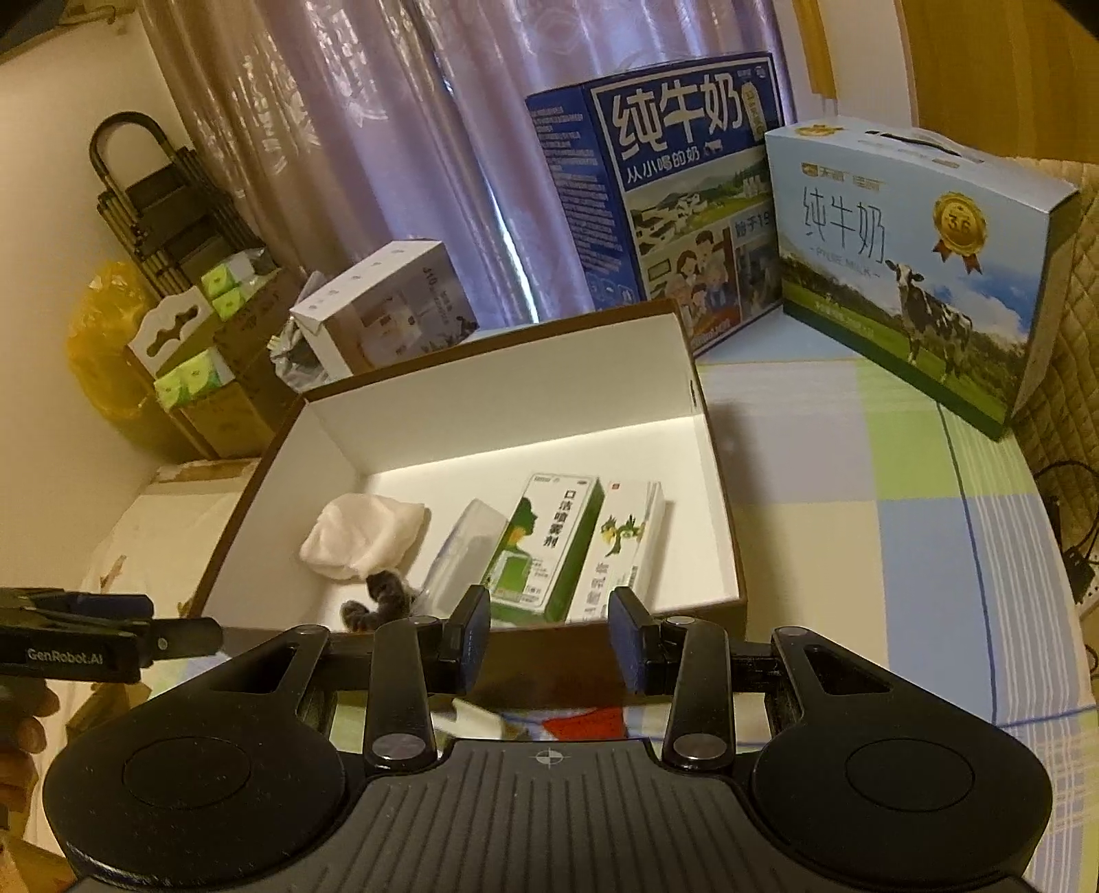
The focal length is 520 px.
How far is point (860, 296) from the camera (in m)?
0.386
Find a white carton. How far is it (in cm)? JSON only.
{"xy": [618, 556], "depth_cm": 33.4}
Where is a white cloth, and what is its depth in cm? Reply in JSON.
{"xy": [363, 538], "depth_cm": 40.4}
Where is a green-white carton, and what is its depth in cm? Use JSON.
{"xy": [549, 543], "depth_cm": 35.3}
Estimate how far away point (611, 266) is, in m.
0.429
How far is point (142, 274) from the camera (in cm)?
120.1
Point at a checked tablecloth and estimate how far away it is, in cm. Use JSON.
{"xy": [892, 550], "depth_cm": 29.5}
